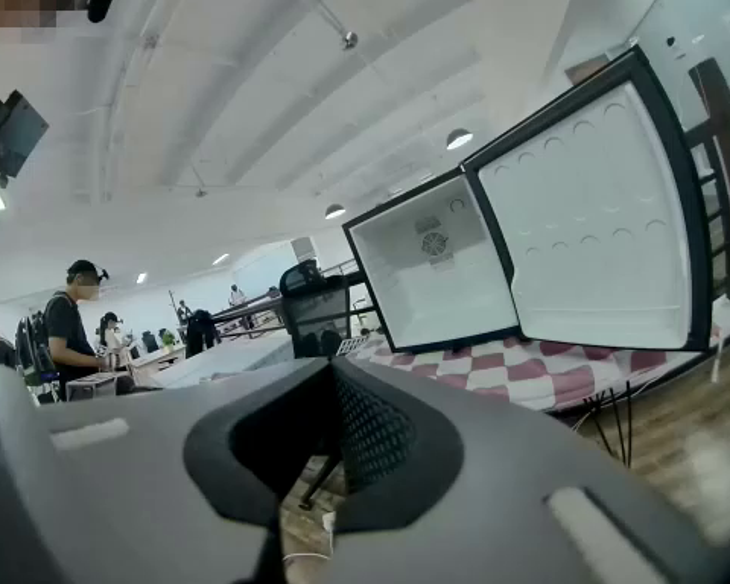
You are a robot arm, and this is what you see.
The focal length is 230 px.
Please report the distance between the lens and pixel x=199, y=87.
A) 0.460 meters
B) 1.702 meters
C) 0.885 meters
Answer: B)
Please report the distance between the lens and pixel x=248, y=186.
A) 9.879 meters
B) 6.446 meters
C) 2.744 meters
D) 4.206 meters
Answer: D)
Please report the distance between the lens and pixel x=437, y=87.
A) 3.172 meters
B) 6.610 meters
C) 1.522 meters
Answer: A)
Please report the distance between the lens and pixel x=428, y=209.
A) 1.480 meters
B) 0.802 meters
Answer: B)
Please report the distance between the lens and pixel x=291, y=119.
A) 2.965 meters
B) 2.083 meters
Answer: A)
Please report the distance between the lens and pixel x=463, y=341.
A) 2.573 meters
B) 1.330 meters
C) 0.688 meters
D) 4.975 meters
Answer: C)
